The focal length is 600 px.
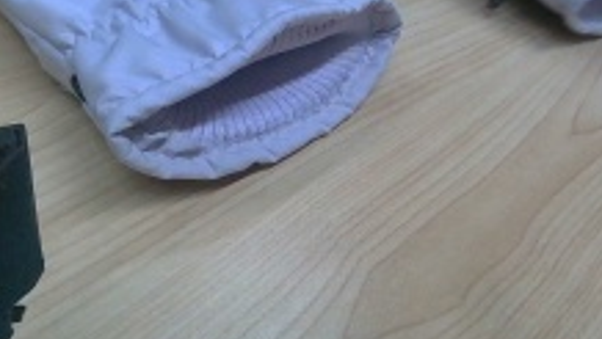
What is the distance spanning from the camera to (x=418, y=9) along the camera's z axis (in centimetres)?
28.3

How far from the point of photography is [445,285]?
162 mm

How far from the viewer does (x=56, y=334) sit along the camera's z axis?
137 millimetres

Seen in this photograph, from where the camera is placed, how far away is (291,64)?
206mm

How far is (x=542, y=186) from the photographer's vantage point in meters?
0.197

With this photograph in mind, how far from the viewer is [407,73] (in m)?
0.240

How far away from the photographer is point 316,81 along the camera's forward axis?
206mm

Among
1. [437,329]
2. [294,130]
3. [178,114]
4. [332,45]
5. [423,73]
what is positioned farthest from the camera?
[423,73]

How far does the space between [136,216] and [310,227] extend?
49 millimetres

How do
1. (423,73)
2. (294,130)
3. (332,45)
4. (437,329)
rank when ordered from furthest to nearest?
(423,73) > (332,45) > (294,130) > (437,329)

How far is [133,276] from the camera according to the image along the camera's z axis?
152 mm

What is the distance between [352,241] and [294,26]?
0.066 meters

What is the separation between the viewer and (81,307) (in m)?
0.143

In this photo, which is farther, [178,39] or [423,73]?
[423,73]

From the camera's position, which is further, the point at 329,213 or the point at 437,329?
the point at 329,213

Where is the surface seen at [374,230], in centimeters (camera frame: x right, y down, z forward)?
(2.1, 1.7, 17.4)

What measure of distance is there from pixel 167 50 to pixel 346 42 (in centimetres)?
7.3

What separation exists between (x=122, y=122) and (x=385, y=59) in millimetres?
110

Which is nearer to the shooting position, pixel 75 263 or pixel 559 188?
pixel 75 263

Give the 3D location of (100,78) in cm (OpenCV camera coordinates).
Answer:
(-5.5, -2.5, 16.0)

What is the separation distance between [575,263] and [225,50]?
0.382 ft

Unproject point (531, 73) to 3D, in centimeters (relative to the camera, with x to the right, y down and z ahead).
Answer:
(9.5, -4.0, 25.0)

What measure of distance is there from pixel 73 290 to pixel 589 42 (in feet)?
0.797
